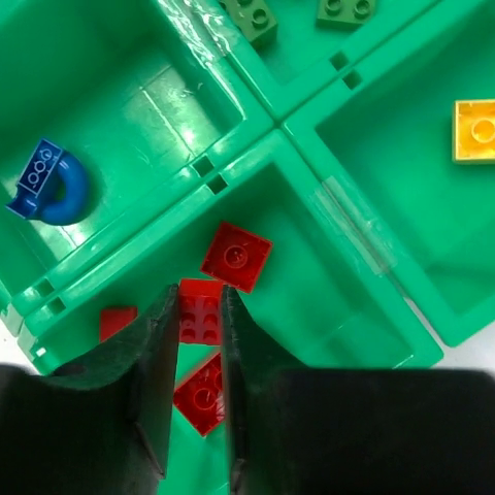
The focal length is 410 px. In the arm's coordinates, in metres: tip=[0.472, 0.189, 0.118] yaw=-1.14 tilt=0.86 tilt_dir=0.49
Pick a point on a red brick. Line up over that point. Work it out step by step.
Red brick: at (198, 312)
Spot straight below the gripper: (199, 295)
Offset right in the picture ~ -0.001 m
Offset up in the picture ~ -0.006 m
Picture right, in the arm's axes = (cos(yaw), sin(yaw)) = (cos(-1.14), sin(-1.14)) = (0.418, -0.909)
Picture up, in the arm's axes = (-sin(yaw), cos(yaw)) = (0.909, 0.418)
Move = offset right * picture right + offset up * picture up = -0.001 * (0.418, -0.909) + (-0.006) * (0.909, 0.418) = (-0.006, -0.002) m
New position = tip + move = (0.472, 0.189) + (-0.006, -0.002) = (0.466, 0.187) m
Length of the move = sqrt((-0.006)**2 + (-0.002)**2) = 0.006 m
Lined up before the move (within 0.02 m)? 0.006 < 0.02, so yes
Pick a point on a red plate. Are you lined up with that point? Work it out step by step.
Red plate: at (204, 396)
Spot straight below the gripper: (199, 295)
Offset right in the picture ~ -0.007 m
Offset up in the picture ~ -0.070 m
Picture right, in the arm's axes = (cos(yaw), sin(yaw)) = (cos(-1.14), sin(-1.14)) = (0.418, -0.909)
Picture up, in the arm's axes = (-sin(yaw), cos(yaw)) = (0.909, 0.418)
Move = offset right * picture right + offset up * picture up = -0.007 * (0.418, -0.909) + (-0.070) * (0.909, 0.418) = (-0.067, -0.023) m
New position = tip + move = (0.472, 0.189) + (-0.067, -0.023) = (0.405, 0.166) m
Length of the move = sqrt((-0.067)**2 + (-0.023)**2) = 0.071 m
Lined up (within 0.02 m)? 0.071 >= 0.02, so no
